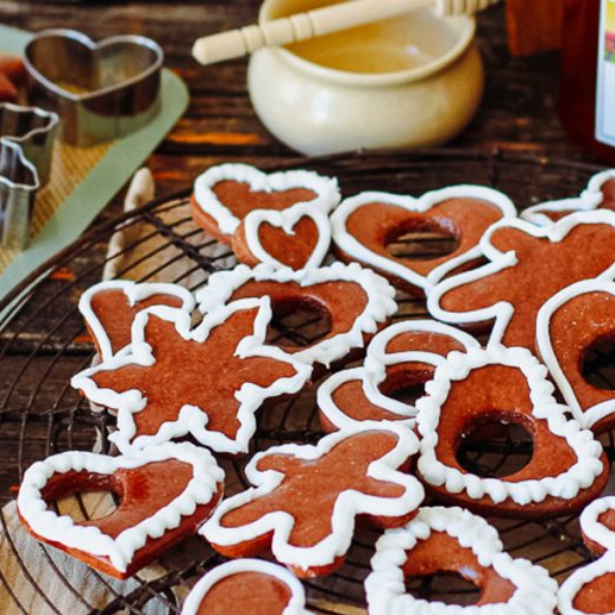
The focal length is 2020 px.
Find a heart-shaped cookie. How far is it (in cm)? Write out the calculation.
Pixel: (139, 497)
Endpoints: (20, 514), (223, 490)
Size in pixels = √((223 - 20)² + (514 - 490)²) = 204 px
Actual size ≈ 5.4 cm
Depth = focal length × actual size / size in pixels = 2020 × 5.4 / 204 = 53.5 cm
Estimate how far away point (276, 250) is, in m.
0.606
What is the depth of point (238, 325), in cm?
58.0
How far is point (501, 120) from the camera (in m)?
0.736
